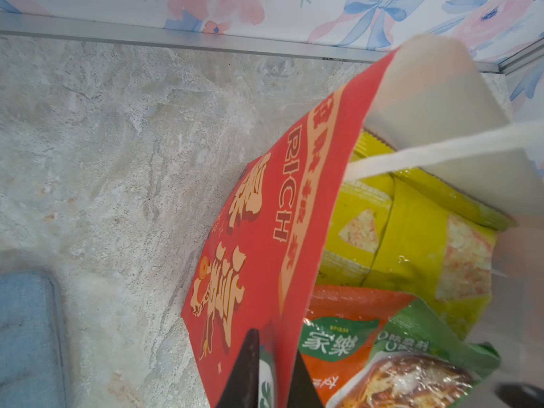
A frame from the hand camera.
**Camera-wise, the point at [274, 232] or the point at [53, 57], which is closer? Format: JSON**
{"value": "point at [274, 232]"}

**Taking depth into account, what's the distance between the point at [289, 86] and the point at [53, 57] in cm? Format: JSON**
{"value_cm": 30.5}

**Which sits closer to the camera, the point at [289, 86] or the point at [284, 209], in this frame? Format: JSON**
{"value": "point at [284, 209]"}

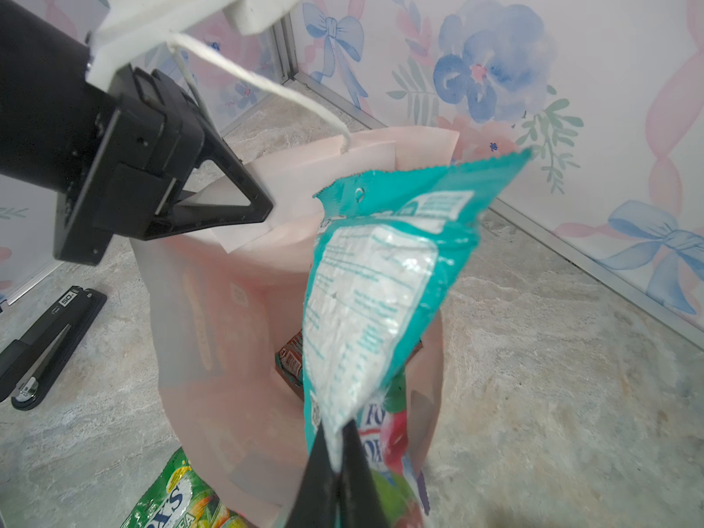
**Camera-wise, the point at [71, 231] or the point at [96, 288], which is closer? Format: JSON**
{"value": "point at [71, 231]"}

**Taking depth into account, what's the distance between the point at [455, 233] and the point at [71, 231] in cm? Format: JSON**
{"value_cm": 12.9}

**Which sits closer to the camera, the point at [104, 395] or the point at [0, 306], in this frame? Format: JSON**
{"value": "point at [104, 395]"}

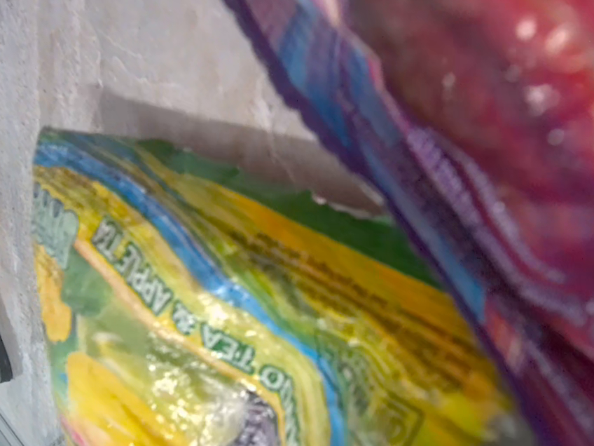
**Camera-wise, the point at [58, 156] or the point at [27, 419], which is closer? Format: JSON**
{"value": "point at [58, 156]"}

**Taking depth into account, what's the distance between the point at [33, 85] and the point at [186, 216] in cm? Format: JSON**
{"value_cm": 12.5}

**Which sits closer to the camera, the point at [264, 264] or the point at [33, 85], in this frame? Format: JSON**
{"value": "point at [264, 264]"}

